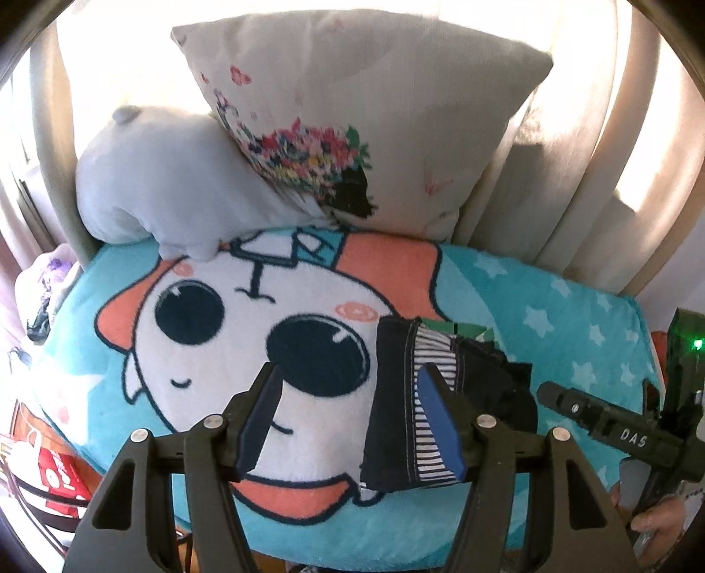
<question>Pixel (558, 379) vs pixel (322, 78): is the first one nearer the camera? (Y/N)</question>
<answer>N.</answer>
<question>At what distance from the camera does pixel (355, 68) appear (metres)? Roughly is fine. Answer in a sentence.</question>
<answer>Pixel (355, 68) appears at a camera distance of 0.16 m.</answer>
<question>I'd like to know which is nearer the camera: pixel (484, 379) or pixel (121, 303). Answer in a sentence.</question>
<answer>Between pixel (484, 379) and pixel (121, 303), the one that comes first in depth is pixel (484, 379).</answer>
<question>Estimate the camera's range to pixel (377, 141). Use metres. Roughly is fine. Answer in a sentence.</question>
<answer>The scene depth at pixel (377, 141) is 0.22 m.</answer>
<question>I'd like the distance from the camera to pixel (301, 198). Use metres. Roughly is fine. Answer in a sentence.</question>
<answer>The camera is separated from pixel (301, 198) by 0.34 m.</answer>
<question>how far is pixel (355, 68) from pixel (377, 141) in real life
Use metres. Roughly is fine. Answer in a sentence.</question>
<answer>In the real scene, pixel (377, 141) and pixel (355, 68) are separated by 0.07 m, point to point.</answer>
